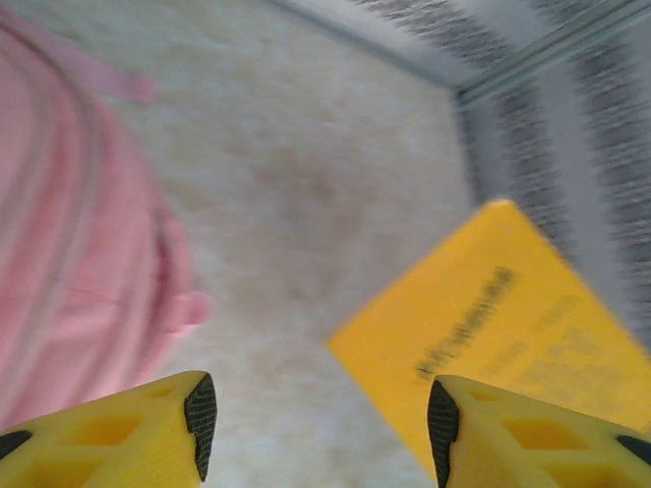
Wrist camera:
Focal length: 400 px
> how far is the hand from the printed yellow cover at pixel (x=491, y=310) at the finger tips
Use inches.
~6.7 inches.
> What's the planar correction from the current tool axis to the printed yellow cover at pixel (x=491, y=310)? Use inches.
Right: 3.7 inches, down: 2.5 inches.
